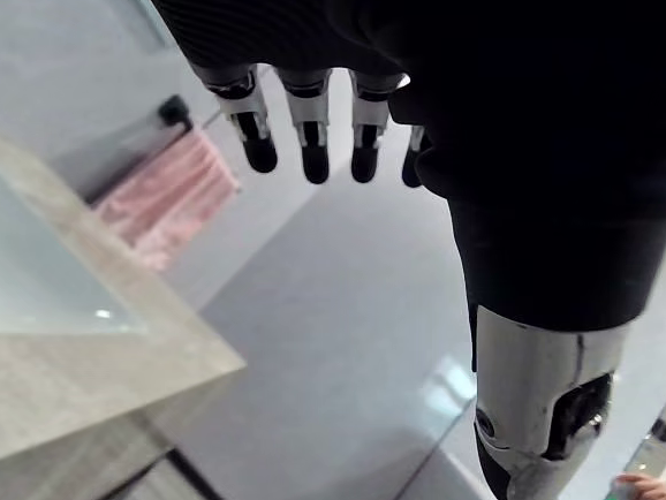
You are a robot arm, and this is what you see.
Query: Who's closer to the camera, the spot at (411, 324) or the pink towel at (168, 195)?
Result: pink towel at (168, 195)
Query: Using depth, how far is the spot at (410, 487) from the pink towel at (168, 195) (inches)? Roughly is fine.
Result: 48
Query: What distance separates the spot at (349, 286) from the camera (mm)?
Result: 1217
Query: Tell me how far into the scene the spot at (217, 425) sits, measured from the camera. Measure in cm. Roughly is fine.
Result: 118
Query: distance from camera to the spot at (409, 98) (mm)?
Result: 69
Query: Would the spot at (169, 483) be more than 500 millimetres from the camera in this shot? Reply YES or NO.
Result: YES
